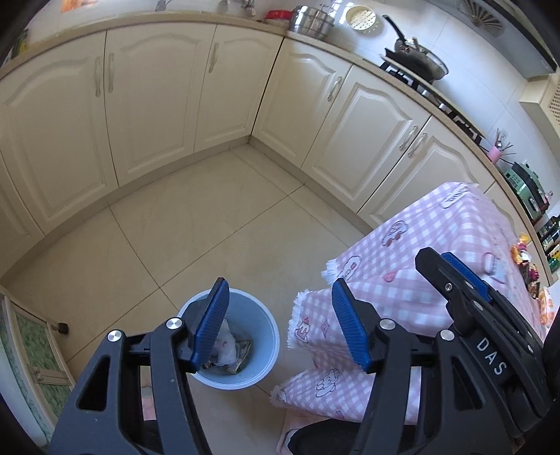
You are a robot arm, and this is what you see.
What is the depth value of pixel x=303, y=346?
40.1 cm.
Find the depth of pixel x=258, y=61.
82.5 cm.
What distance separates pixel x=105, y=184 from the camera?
65.7 cm.
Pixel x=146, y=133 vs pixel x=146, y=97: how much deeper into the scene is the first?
12.2 cm.
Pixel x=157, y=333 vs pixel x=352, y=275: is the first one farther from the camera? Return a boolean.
False
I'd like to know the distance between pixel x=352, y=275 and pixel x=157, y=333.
40.2 cm.
